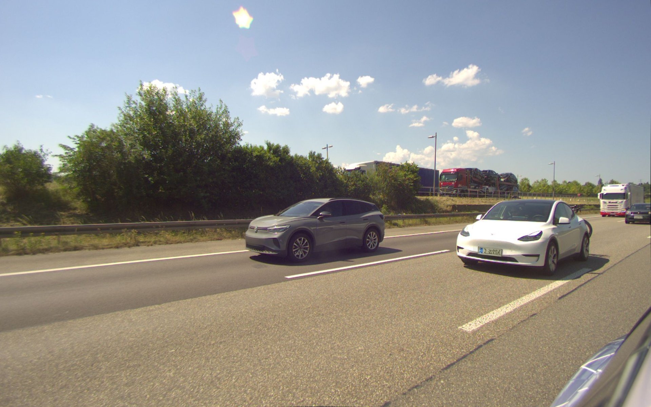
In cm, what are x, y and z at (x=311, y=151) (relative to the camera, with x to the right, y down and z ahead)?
(-66, -302, 2180)

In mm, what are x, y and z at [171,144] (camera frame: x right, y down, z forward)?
(-6742, -2384, 15171)

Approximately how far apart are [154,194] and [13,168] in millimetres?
5013

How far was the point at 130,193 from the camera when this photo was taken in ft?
47.3

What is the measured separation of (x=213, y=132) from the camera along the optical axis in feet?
54.9

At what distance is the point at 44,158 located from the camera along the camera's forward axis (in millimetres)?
14207

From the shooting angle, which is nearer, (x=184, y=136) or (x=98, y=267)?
(x=98, y=267)

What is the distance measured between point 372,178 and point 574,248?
1778 centimetres

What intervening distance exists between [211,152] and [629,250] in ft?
55.2

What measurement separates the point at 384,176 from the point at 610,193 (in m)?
33.9

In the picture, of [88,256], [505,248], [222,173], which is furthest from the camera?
[222,173]

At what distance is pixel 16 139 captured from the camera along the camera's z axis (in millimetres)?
13478

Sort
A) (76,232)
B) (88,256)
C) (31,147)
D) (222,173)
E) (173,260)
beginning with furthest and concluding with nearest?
(222,173) > (31,147) > (76,232) > (88,256) > (173,260)

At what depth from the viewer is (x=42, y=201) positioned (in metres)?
13.8

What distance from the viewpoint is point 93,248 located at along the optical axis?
10472 mm

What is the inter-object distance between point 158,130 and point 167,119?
109 centimetres

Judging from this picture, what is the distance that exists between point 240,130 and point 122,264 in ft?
37.8

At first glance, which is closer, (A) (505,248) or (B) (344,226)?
(A) (505,248)

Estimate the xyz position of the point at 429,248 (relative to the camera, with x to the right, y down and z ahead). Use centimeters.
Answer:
(347, 151, 1078)

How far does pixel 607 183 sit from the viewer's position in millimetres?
40439

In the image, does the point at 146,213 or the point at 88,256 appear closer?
the point at 88,256

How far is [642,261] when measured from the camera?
8600 millimetres

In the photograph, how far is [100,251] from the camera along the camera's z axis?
33.3 feet
